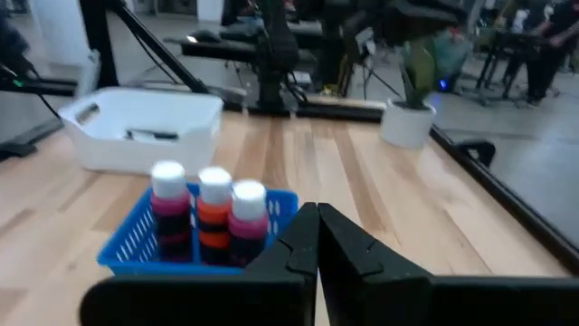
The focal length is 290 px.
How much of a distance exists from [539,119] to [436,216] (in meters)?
4.515

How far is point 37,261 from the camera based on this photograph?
0.911 feet

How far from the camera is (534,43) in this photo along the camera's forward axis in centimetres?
344.8

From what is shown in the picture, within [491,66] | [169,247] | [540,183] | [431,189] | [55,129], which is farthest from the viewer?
[491,66]

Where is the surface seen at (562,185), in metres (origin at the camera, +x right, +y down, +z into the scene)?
(2.183, 0.160, 2.339)

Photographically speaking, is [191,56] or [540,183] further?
[540,183]

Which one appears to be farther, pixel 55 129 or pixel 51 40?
pixel 51 40

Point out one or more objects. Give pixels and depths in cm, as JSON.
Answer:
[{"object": "potted plant", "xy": [412, 94], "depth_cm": 57.2}]

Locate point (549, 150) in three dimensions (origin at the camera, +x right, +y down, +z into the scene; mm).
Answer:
(2608, -145, 2928)

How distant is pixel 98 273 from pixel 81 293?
0.90 inches

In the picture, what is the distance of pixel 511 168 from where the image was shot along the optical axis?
2508 millimetres

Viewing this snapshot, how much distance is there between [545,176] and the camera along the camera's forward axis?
2455mm

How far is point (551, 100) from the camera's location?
167.75 inches

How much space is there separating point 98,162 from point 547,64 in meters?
4.741

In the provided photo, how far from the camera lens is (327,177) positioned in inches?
18.20

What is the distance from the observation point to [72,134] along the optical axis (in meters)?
0.386

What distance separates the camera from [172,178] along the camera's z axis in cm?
24.3

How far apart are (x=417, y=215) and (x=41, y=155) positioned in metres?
0.555
